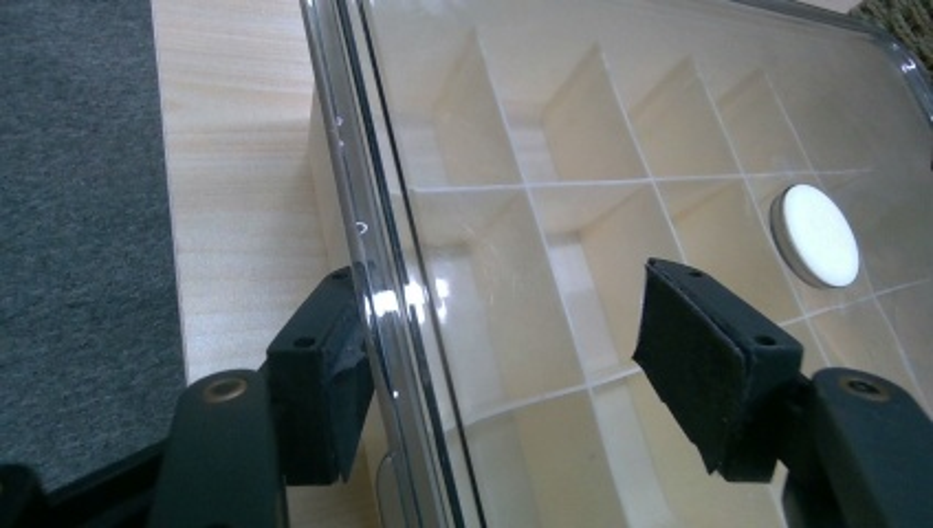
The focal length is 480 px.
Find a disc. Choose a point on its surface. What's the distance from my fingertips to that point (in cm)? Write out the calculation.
Where the fingertips would meet: at (508, 295), depth ≈ 11.4 cm
Disc: at (815, 234), depth ≈ 20.9 cm
Ahead = object depth - fingertip depth = 20.9 - 11.4 = 9.5 cm
Right of the fingertips ≈ 14.4 cm
Down from the fingertips ≈ -2.1 cm
Straight-line distance = sqrt(ahead^2 + right^2 + down^2) = sqrt(9.5^2 + 14.4^2 + (-2.1)^2) = 17.4 cm
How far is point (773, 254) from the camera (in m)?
0.197
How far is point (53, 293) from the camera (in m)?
0.658
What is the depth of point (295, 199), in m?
0.171
